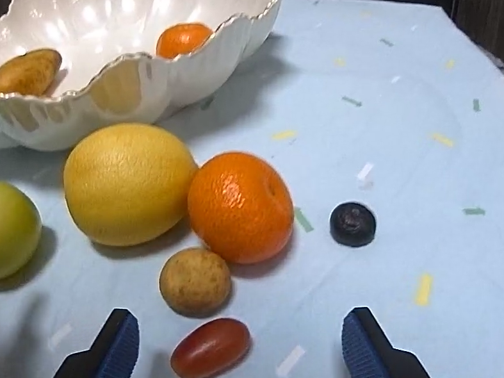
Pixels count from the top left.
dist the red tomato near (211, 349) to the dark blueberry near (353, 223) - 8.1 cm
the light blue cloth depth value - 14.9 cm
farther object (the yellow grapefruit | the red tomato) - the yellow grapefruit
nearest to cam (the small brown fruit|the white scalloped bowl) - the small brown fruit
